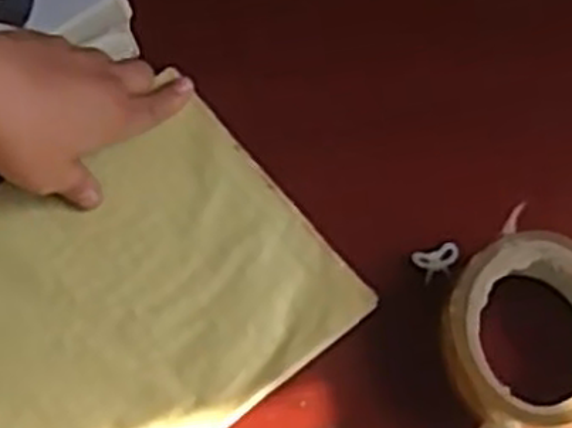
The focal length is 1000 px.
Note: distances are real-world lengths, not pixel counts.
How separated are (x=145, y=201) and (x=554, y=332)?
23.7 cm

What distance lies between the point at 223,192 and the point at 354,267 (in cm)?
8.4

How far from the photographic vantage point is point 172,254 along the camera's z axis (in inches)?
21.46

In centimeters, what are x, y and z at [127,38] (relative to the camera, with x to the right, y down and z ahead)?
(-9.4, -10.3, 59.3)

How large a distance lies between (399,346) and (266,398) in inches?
3.02

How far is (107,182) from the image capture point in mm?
563

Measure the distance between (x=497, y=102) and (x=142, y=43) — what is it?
22.1cm

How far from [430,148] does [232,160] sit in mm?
127

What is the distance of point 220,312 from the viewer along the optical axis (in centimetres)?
53.3

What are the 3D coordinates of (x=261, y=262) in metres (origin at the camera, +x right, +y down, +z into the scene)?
(-0.013, 0.027, 0.546)

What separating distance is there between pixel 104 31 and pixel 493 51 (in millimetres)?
243

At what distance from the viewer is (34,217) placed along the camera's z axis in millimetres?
554

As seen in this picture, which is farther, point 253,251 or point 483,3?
point 483,3

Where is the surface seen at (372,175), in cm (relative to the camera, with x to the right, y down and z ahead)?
(5.2, -2.3, 60.4)

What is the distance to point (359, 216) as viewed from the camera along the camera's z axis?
0.58 m

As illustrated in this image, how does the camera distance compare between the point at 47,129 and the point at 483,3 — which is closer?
the point at 47,129

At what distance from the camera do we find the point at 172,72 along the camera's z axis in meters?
0.59

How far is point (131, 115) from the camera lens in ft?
1.77

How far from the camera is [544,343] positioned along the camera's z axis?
54.9 cm

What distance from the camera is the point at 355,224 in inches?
22.71

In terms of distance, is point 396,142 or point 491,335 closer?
point 491,335

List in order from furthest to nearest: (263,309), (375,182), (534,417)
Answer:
(375,182) → (263,309) → (534,417)

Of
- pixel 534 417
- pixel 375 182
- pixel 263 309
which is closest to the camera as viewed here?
pixel 534 417
